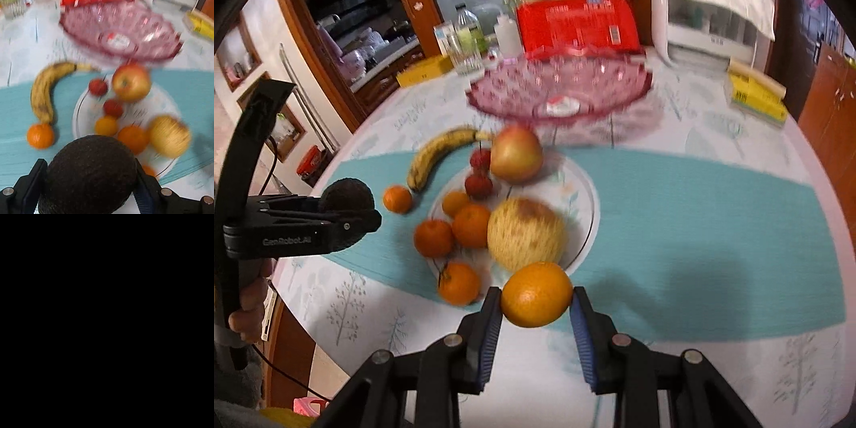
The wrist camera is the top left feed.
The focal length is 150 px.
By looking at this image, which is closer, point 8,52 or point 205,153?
point 205,153

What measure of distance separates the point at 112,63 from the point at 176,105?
15.8cm

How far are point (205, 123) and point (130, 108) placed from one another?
18.1cm

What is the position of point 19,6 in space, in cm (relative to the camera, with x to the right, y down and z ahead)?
(-26.9, -35.0, 37.1)

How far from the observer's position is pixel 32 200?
2.56 inches

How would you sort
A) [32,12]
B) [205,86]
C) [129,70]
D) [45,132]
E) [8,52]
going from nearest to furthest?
[45,132] → [129,70] → [8,52] → [205,86] → [32,12]

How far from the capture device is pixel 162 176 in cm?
22.1

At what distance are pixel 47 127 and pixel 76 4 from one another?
0.316m

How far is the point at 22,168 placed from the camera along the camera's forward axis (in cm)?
19.2

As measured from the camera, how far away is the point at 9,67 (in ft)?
0.915

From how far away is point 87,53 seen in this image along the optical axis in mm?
323

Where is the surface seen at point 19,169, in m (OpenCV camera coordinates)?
(-0.130, 0.093, 0.191)

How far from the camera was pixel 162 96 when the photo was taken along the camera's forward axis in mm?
297

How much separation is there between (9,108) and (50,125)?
3.45 inches

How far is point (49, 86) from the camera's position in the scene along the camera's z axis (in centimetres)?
24.1

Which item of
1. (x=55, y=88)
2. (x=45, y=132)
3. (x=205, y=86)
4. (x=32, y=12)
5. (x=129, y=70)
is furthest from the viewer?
(x=32, y=12)

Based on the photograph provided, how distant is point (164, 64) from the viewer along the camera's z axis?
346 mm

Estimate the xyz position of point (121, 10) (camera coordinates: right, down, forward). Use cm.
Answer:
(5.1, -27.7, 37.6)

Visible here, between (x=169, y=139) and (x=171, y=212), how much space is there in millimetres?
152

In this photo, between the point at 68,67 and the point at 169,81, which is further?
the point at 169,81

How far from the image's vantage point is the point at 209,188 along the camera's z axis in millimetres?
220

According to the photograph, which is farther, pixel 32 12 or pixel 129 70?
pixel 32 12
